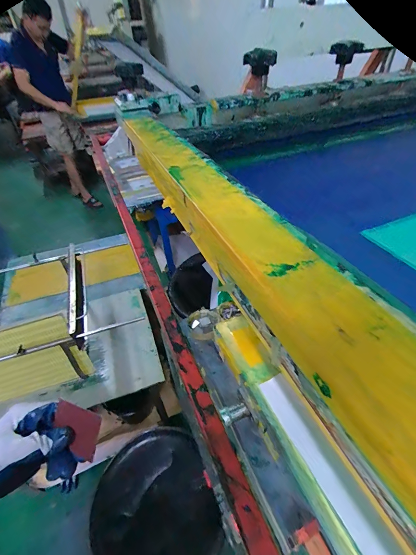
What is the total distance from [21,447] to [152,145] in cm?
34.5

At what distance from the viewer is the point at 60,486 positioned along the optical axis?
1.226 meters

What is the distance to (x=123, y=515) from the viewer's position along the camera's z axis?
0.660 metres

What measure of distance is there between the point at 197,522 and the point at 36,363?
62.3 cm

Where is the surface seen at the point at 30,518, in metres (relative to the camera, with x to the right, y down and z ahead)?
(-0.726, 0.982, 1.151)

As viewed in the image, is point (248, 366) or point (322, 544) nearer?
point (322, 544)

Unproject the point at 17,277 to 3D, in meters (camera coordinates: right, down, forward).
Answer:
(-0.931, 0.001, 1.380)

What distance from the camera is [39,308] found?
1271mm

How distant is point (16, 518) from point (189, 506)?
37.94 inches

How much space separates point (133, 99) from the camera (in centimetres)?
37.0

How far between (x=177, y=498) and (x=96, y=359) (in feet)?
1.738

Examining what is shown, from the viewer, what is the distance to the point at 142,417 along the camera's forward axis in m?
1.381

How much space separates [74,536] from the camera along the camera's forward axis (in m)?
1.141

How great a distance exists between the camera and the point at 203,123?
0.433 metres

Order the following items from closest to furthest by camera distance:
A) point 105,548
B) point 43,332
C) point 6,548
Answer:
point 105,548
point 43,332
point 6,548

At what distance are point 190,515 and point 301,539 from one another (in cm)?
41.2

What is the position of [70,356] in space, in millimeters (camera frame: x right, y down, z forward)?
(-433, 249, 891)

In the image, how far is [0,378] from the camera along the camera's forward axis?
86.1 centimetres

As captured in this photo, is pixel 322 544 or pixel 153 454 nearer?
pixel 322 544

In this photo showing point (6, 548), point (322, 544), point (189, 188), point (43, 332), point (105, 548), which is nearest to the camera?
point (189, 188)

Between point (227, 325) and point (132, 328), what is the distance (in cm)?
56.1

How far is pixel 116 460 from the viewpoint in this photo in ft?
2.477

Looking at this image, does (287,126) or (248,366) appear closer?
(287,126)
